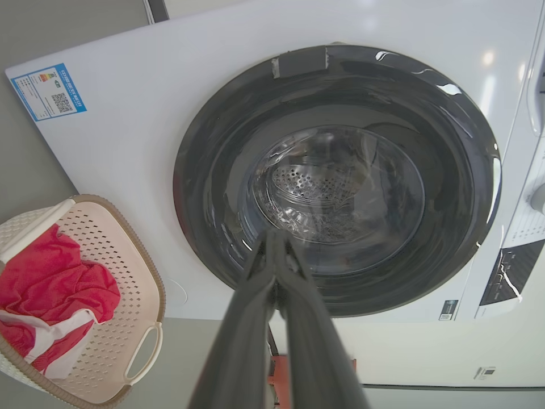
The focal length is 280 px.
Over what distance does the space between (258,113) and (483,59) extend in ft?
0.94

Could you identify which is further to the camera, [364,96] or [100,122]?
[100,122]

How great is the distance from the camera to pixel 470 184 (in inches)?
14.70

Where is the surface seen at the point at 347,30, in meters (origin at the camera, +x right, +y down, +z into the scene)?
(0.089, -0.206, 0.318)

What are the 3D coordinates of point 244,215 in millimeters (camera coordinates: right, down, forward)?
(-51, 20, 500)

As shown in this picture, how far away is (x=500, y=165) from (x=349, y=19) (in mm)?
284

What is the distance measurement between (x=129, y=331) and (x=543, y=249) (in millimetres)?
807

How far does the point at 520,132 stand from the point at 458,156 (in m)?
0.10

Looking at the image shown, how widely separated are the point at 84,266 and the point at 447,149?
564 mm

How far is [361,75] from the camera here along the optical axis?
330 mm

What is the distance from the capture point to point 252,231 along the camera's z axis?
517mm

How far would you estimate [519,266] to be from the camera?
497 millimetres

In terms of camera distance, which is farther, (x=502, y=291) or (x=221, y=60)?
(x=502, y=291)

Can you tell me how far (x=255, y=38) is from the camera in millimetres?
338

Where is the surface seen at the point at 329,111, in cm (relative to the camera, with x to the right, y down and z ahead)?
(7.6, -12.6, 37.0)

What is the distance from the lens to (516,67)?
316mm

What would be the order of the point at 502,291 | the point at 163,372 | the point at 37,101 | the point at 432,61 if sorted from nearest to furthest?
the point at 432,61
the point at 37,101
the point at 502,291
the point at 163,372

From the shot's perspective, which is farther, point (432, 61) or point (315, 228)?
point (315, 228)

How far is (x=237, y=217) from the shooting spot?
0.49m

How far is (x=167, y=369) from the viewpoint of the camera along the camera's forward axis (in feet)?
2.34

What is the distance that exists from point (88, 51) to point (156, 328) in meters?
0.46

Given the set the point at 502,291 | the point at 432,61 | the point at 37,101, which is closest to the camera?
the point at 432,61

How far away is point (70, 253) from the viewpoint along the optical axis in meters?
0.43
